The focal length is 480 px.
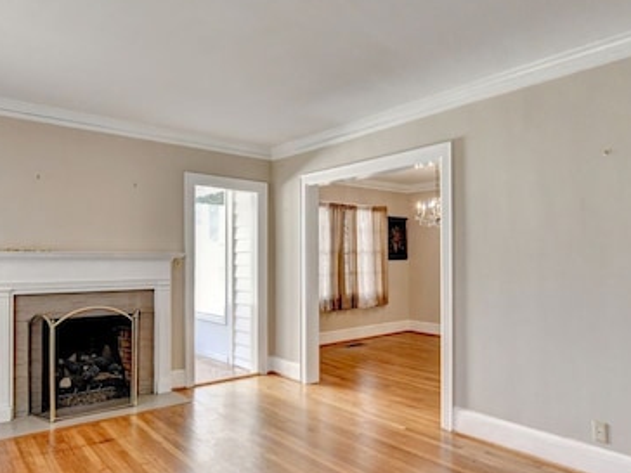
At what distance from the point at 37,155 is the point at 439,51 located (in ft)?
10.6

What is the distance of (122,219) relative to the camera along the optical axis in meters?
4.42

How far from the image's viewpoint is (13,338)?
3.69 m

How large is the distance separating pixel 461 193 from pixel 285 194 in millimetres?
2193

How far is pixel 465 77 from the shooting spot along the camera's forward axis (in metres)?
3.48

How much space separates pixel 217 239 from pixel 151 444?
3.12m

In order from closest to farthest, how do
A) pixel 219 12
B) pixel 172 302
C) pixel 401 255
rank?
pixel 219 12 < pixel 172 302 < pixel 401 255

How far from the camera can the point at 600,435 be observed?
290cm

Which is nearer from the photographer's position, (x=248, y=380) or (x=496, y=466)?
(x=496, y=466)

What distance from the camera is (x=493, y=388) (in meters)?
3.43

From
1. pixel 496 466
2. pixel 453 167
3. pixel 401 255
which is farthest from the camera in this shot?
pixel 401 255

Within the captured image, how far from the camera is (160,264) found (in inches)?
177

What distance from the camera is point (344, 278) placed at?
7.41m

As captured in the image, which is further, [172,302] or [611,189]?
[172,302]

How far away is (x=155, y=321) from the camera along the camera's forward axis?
14.7 feet

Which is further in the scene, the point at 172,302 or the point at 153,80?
the point at 172,302

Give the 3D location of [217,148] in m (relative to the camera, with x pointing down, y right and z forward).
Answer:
(-0.92, -1.04, 5.09)

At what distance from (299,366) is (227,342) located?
114cm

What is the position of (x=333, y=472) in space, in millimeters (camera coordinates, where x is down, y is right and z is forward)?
(1450, 106, 2888)

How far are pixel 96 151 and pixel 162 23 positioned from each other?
2049 millimetres

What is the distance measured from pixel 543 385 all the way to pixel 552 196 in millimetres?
1230

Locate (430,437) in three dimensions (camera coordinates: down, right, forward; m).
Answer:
(1.48, 0.84, 3.51)

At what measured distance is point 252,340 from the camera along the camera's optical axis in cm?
539
